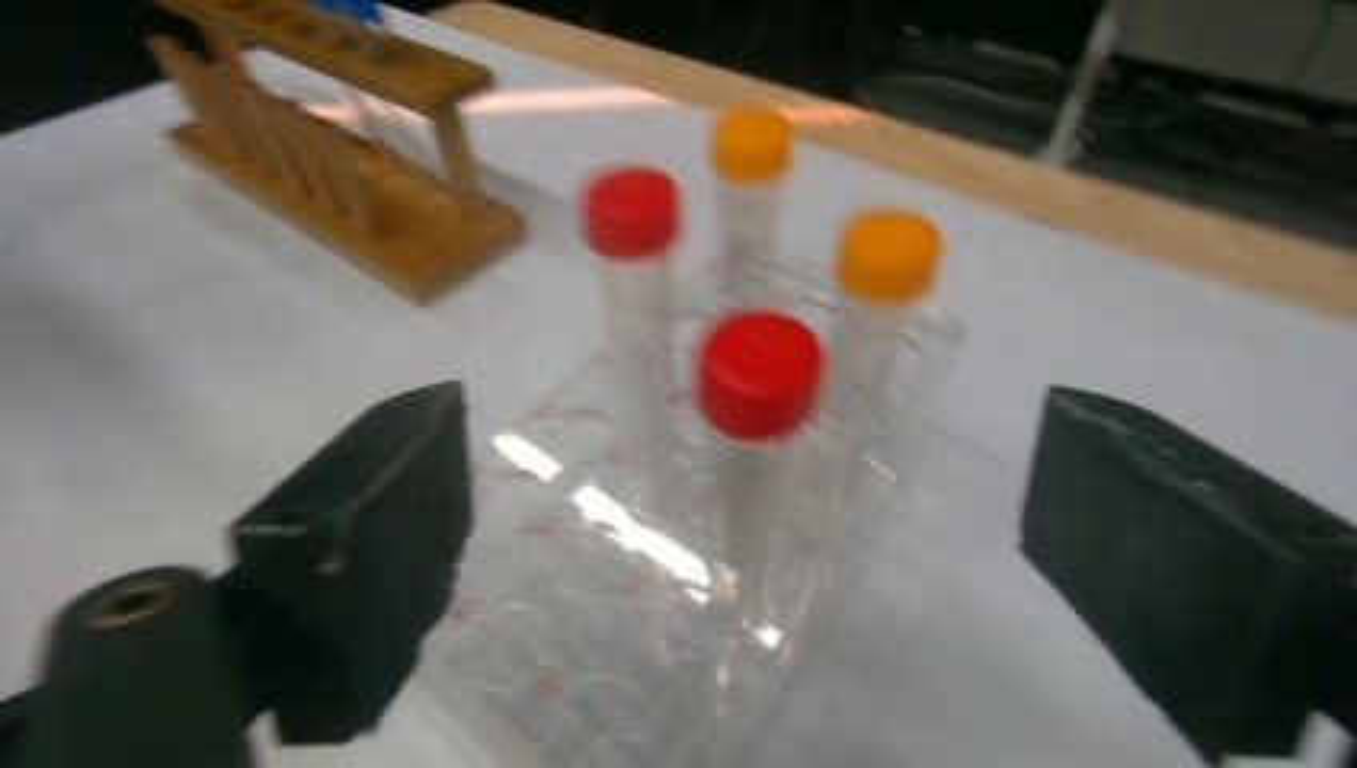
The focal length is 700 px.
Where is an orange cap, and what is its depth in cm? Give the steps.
Location: (891, 241)
Edges: (840, 244), (933, 268)
Size in pixels = sqrt((933 - 840)^2 + (268 - 244)^2) = 96 px
Physical size ≈ 1.9 cm
Distance from the camera = focal length * physical size / size in pixels = 700 * 1.9 / 96 = 13.9 cm
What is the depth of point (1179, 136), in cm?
162.6
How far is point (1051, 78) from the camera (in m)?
1.837
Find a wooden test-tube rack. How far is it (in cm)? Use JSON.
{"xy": [417, 225], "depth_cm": 33.3}
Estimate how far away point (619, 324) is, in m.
0.163
